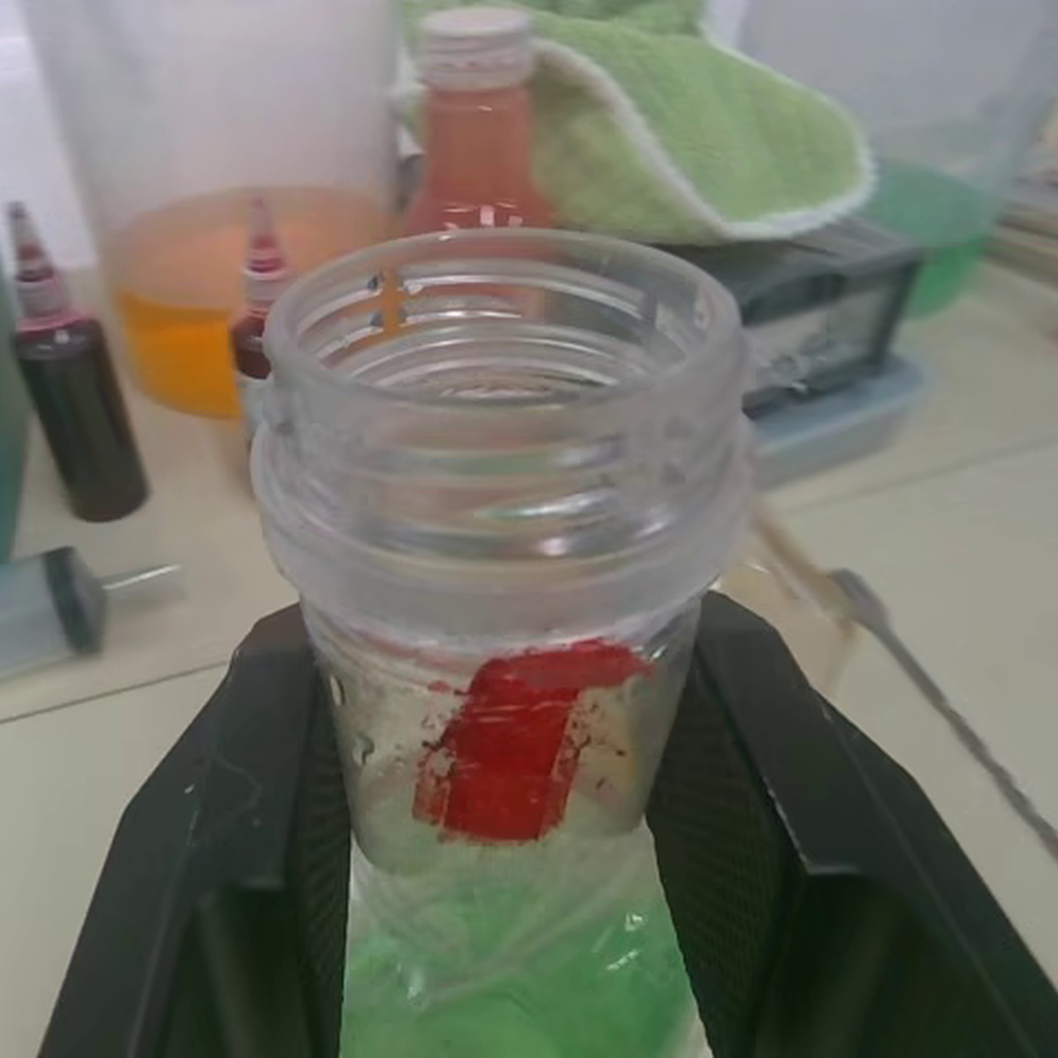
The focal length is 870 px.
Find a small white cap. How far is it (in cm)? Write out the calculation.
Position in the image: (474, 49)
Endpoints: (419, 48), (532, 48)
Apparent span = 532 - 419 = 113 px
Actual span ≈ 3.9 cm
Distance = focal length · actual span / apparent span = 870 · 3.9 / 113 = 30.0 cm
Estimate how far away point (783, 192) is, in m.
0.35
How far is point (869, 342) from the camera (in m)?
0.39
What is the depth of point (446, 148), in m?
0.30
